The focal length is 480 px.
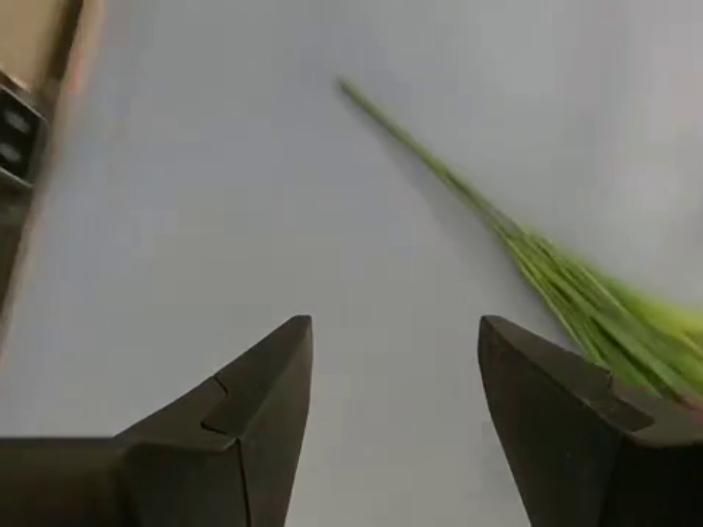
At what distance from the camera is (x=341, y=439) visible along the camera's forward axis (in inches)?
9.39

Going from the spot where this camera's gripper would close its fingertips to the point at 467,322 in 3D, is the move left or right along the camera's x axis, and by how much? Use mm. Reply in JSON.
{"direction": "right", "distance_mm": 50}

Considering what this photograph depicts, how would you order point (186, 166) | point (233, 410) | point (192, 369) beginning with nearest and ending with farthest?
1. point (233, 410)
2. point (192, 369)
3. point (186, 166)

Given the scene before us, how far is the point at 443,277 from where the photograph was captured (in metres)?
0.263

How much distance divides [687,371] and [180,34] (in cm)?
35.2

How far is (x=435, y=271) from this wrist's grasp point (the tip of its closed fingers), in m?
0.159

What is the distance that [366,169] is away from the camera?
28.2cm

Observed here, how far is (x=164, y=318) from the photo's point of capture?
25.8 cm

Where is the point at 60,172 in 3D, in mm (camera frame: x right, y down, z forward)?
(-173, -55, 284)

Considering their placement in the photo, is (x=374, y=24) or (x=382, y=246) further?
(x=374, y=24)

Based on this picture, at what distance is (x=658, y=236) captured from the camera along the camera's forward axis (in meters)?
0.268

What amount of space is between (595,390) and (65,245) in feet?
0.931

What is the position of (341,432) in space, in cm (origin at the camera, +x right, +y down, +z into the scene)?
(-0.5, 8.5, 24.0)

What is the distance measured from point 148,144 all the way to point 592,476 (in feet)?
0.954

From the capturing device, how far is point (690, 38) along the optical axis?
309mm

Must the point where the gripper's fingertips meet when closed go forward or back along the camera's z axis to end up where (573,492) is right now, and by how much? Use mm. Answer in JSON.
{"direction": "back", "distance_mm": 38}

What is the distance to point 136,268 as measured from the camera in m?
0.266

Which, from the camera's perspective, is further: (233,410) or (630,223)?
(630,223)

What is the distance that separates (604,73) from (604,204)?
93mm

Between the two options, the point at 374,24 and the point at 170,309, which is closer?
the point at 170,309

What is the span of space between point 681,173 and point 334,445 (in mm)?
258

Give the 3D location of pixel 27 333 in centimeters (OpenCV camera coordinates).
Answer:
(-17.4, 3.7, 25.6)

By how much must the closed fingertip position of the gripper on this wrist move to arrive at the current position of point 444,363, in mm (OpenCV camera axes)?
(36, 35, 140)

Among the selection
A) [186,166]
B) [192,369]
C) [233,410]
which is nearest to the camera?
[233,410]

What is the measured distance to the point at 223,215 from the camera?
0.901ft

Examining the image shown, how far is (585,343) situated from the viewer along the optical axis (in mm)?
237

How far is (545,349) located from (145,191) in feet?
0.838
